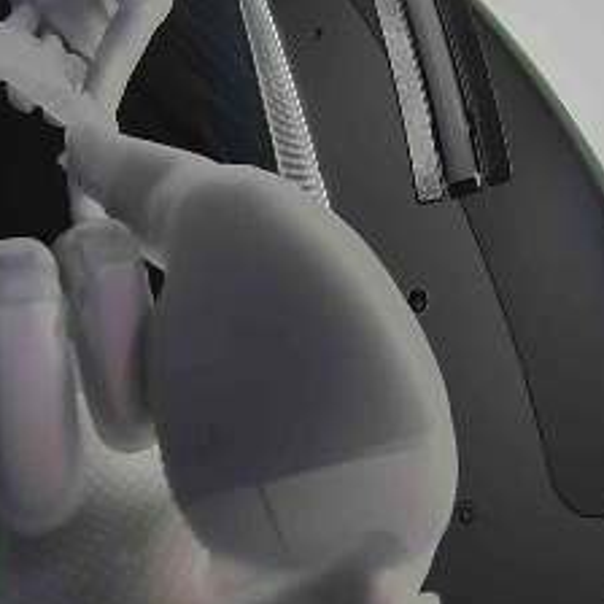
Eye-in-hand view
distance camera the point at (x=187, y=79)
Answer in a sentence.
Answer:
It's about 1.35 meters away.
For this image, determine the depth of the point at (x=473, y=500). Tell me briefly.
Answer:
Looks like 1.21 meters.
How far into the scene is the point at (x=408, y=33), counting from the camera? Tell me briefly.
Answer:
0.48 meters, roughly.
the point at (x=413, y=95) or the point at (x=254, y=66) nearer to camera
Tell me briefly.
Answer:
Looks like the point at (x=413, y=95).
